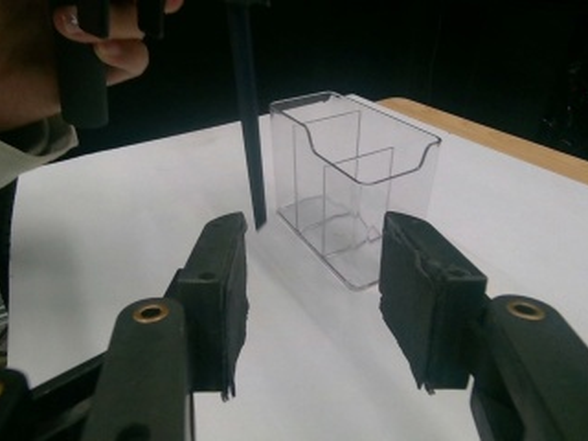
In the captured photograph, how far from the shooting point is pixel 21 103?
0.21 meters

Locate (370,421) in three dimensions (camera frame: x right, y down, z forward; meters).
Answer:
(0.039, 0.103, 0.205)

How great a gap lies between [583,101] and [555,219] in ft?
5.89

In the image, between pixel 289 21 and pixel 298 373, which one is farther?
pixel 289 21

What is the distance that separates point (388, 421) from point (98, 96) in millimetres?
230

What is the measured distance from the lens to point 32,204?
389mm

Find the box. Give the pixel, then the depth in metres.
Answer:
(357,184), 0.237 metres

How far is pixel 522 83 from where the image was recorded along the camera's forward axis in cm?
141.9

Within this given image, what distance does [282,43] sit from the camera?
121.0 centimetres

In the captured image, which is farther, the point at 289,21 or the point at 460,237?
the point at 289,21

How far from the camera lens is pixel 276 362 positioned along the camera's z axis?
0.23m

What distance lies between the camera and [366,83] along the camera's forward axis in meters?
1.46

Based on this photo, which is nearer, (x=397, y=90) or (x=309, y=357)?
(x=309, y=357)

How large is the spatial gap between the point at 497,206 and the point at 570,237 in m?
0.06

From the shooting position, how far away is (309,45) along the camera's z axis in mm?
1266

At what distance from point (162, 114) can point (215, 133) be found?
62.1 centimetres

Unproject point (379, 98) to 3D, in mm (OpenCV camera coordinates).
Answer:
(324, -466, 1534)

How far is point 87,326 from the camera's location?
261 millimetres
